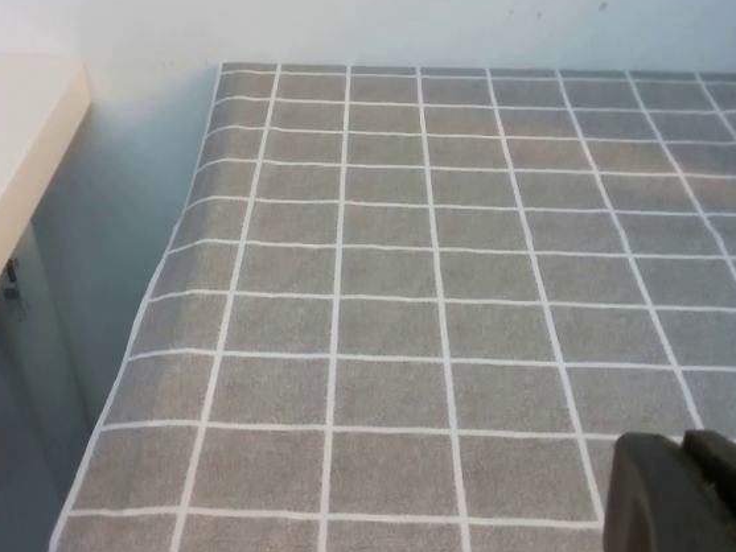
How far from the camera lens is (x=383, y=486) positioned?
12.24 inches

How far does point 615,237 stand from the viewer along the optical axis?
1.488ft

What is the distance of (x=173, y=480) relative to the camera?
313mm

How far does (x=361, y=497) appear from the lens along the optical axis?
1.007 feet

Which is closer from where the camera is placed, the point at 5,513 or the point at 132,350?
the point at 132,350

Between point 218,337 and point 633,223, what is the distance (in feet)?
0.812

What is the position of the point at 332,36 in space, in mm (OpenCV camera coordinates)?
(-27, -182, 609)

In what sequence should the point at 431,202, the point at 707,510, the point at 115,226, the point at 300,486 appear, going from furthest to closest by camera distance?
the point at 115,226, the point at 431,202, the point at 300,486, the point at 707,510

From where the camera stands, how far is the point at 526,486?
31.2 centimetres

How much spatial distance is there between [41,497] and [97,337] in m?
0.209

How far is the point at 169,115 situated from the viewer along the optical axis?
652mm

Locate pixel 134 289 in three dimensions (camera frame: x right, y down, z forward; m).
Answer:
(-0.224, 0.013, 0.764)

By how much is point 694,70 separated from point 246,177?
14.26 inches

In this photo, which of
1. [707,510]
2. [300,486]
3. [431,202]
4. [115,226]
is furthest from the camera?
[115,226]

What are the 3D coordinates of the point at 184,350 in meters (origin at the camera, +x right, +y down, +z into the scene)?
(-0.086, 0.035, 0.371)

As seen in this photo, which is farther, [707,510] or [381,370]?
[381,370]

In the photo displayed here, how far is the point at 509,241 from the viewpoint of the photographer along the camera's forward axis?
0.448m

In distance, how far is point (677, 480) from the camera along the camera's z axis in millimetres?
94

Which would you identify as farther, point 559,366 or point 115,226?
point 115,226

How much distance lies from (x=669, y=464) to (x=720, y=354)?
0.306m

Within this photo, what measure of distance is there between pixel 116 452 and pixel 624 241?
0.290 meters

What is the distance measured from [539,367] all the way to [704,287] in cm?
11.4

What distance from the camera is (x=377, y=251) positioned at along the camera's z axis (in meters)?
0.436
